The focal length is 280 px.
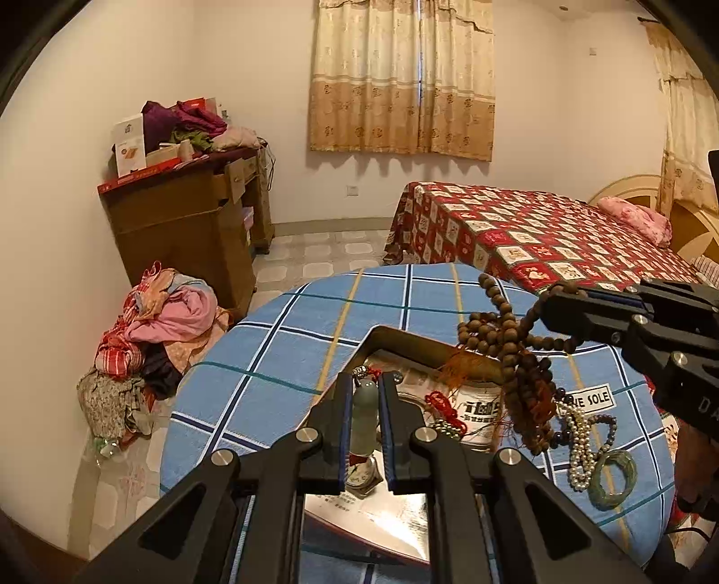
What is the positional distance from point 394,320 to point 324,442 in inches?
11.40

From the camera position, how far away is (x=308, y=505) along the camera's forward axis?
0.566 ft

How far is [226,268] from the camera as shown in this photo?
41.93 inches

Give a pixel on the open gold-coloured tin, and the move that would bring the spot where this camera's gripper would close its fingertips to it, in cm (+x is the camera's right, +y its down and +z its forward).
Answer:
[405,344], offset (4.6, 0.2, 16.1)

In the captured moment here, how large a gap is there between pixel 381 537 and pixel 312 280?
5.081 ft

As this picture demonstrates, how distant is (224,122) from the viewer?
1.136 meters

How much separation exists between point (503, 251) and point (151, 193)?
1.248m

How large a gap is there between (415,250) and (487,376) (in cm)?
107.1

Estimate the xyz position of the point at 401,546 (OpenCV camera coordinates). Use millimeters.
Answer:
(29, 176, 148)

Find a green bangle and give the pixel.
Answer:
(611,479)

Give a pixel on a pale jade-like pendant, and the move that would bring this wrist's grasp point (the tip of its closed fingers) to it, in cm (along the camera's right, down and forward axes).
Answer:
[364, 420], offset (0.1, 1.5, -1.4)

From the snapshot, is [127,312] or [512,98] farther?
[512,98]

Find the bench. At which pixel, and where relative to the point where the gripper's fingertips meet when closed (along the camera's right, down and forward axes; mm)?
(287,346), offset (-88, 8, 183)

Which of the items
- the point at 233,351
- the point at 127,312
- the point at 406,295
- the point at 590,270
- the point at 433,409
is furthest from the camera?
the point at 127,312

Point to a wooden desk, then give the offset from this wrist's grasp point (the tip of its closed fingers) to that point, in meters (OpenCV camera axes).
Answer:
(184, 229), offset (-0.724, -0.359, 0.789)

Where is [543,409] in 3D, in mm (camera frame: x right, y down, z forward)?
(96, 53, 118)

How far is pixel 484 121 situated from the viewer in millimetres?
1710

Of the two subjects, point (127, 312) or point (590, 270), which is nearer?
point (590, 270)

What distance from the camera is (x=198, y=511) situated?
1.73 inches

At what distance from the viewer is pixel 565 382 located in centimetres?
26.4

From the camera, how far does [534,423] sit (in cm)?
12.4

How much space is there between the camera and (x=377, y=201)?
7.087 feet

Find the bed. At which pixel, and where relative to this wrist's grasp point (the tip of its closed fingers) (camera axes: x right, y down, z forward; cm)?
[539, 238], offset (51.7, -24.2, 53.7)
